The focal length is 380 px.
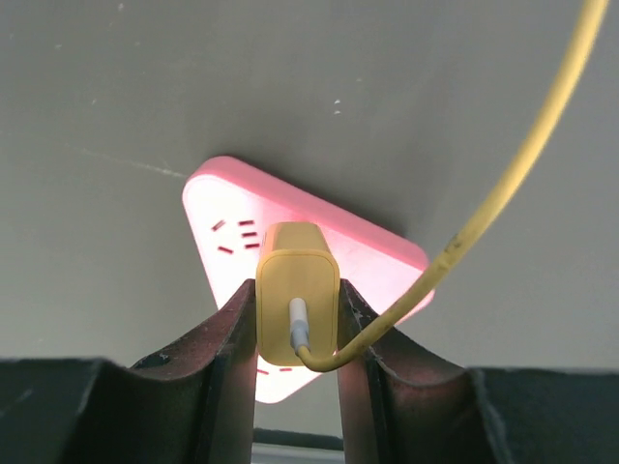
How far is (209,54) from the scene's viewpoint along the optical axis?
18.1 cm

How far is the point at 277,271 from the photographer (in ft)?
0.397

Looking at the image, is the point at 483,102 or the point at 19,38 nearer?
the point at 19,38

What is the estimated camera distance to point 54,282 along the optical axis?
0.220m

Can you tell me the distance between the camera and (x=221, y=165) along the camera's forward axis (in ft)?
0.597

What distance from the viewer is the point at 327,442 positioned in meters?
0.309

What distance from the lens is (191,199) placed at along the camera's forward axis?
7.02 inches

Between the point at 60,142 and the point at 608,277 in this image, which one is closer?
the point at 60,142

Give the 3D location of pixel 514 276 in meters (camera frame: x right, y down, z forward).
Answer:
(0.140, 0.029, 0.258)

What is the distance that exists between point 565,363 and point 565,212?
0.138 m

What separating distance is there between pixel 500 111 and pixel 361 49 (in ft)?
0.285

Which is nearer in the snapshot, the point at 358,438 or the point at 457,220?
the point at 358,438

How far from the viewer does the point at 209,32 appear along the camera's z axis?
0.582 feet

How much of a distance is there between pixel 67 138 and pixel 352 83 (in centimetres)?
14.7

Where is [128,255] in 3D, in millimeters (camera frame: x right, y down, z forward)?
(-105, 12, 219)

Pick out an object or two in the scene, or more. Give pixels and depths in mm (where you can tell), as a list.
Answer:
- yellow cable [522, 174]
- pink triangular power strip [362, 241]: 186 mm
- yellow charger plug [297, 267]: 121 mm

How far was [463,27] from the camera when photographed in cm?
19.0
